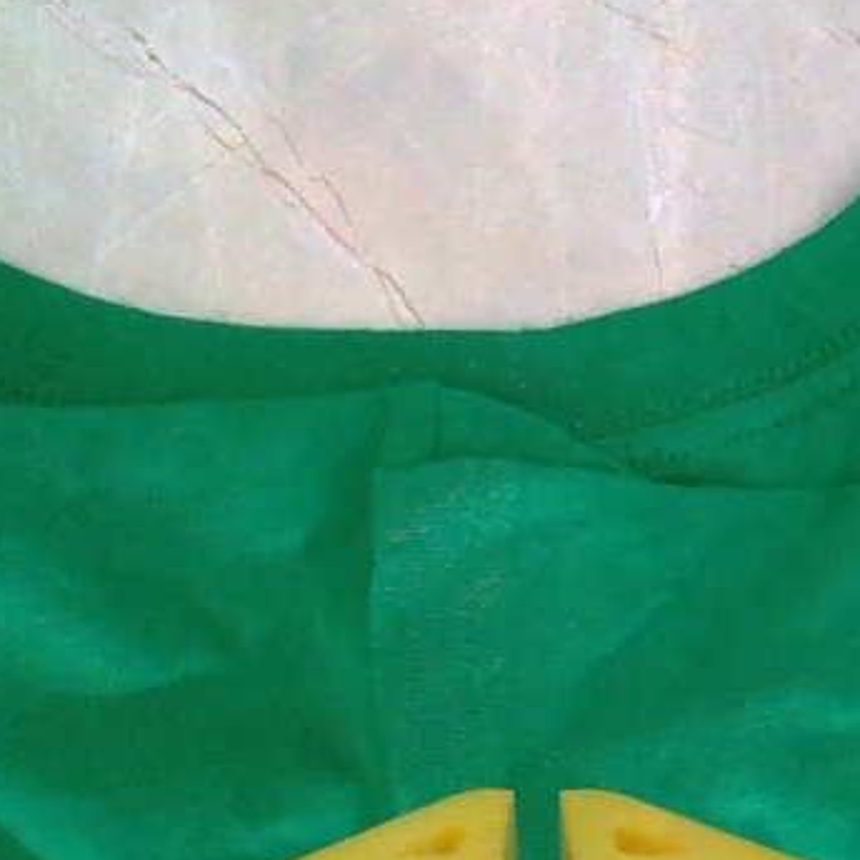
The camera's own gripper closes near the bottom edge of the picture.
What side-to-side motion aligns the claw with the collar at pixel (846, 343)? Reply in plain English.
Should be 0.053 m right.

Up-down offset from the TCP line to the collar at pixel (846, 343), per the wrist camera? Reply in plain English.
A correction of 0.019 m up.

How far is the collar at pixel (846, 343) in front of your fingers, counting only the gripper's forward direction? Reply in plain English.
I'd say 0.090 m.

